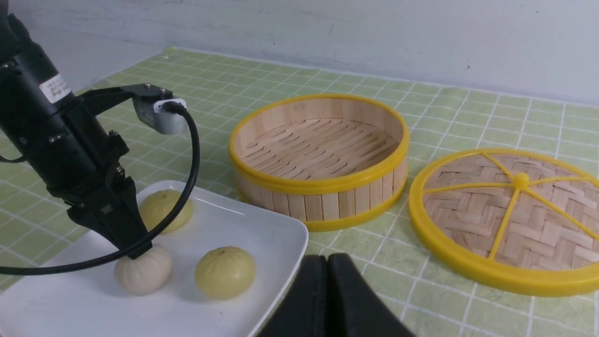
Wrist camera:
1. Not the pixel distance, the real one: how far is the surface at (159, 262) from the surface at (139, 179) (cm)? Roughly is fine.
It's about 19 cm.
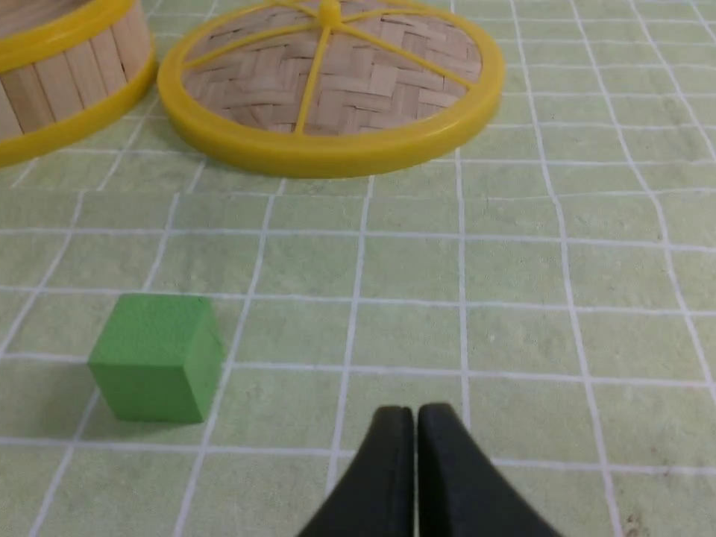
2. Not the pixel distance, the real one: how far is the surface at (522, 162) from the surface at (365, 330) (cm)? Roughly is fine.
It's about 14 cm.
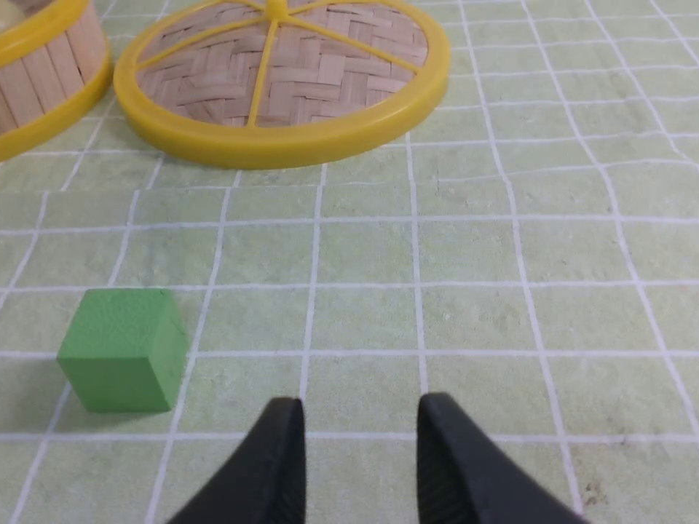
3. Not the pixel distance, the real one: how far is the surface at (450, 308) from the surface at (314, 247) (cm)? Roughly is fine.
It's about 7 cm.
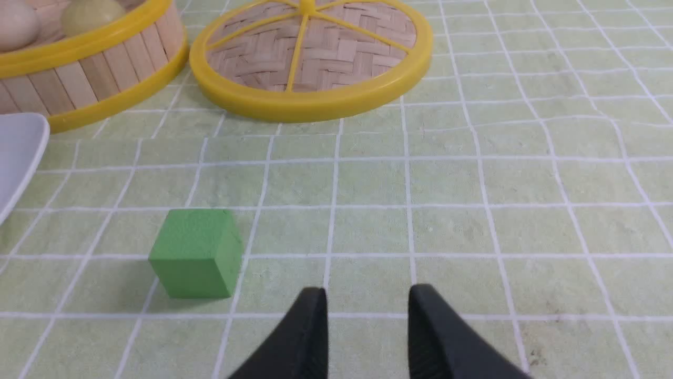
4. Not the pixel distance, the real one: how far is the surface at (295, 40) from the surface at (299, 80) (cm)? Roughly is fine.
It's about 4 cm.
